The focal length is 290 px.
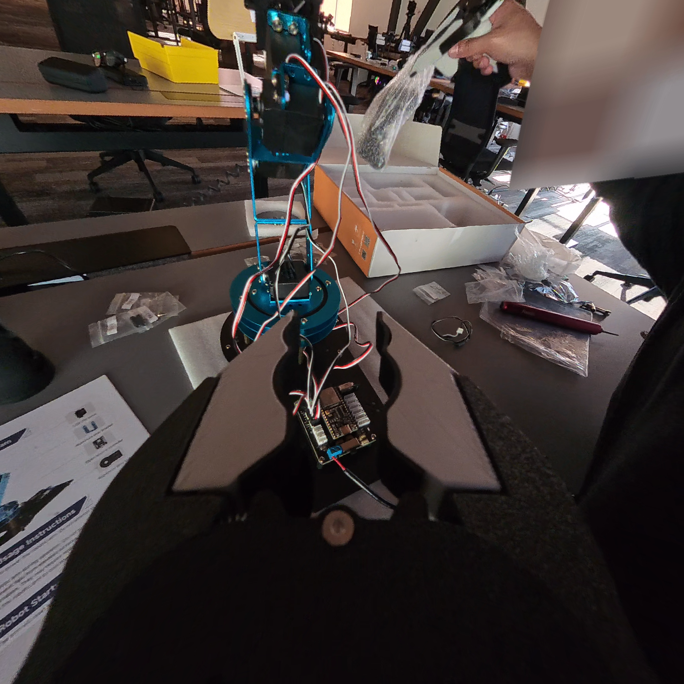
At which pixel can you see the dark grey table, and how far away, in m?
[140,355], 0.333 m

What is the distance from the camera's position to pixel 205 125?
1.080 meters

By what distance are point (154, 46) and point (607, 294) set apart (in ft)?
5.384

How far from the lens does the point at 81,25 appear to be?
1636 mm

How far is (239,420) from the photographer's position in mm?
77

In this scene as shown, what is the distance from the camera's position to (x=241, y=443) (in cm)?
7.1

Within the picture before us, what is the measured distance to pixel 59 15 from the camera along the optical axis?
5.211ft

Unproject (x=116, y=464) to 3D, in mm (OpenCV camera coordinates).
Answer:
(-200, 109, 255)

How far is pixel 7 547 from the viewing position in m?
0.209

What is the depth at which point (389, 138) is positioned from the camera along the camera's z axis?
0.577m

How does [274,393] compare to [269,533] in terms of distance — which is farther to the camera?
[274,393]

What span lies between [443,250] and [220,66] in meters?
6.501

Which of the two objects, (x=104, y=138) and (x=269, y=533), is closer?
(x=269, y=533)

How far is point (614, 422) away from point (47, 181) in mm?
2940

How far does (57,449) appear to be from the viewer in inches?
10.07

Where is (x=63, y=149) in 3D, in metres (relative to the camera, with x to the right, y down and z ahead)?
(-0.841, -0.582, 0.866)

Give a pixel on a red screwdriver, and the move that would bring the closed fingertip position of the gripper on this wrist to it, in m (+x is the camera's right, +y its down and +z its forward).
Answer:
(551,319), offset (0.353, -0.024, 0.330)

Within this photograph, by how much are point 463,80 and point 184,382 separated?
2615mm

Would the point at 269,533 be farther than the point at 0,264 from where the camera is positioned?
No

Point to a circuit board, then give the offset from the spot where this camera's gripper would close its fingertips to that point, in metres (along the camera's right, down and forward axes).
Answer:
[338,421], offset (-0.003, 0.090, 0.117)
